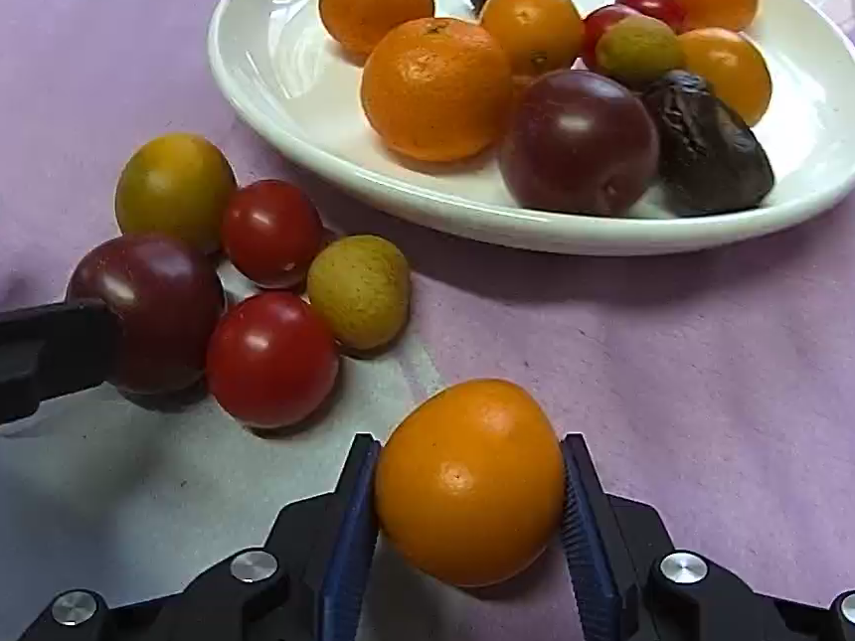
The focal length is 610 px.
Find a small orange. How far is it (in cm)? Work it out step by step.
Pixel: (470, 481)
Opposite edges: (375, 484), (563, 484)
Size in the image = 563 − 375 = 188 px
Real size ≈ 3.3 cm
Depth = focal length × real size / size in the image = 610 × 3.3 / 188 = 10.7 cm
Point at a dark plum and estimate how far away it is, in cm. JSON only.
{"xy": [155, 307], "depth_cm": 12.1}
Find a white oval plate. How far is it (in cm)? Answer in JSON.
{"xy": [826, 178], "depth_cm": 15.3}
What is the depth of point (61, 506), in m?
0.121
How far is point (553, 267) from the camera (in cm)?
16.6
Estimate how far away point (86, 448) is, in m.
0.131
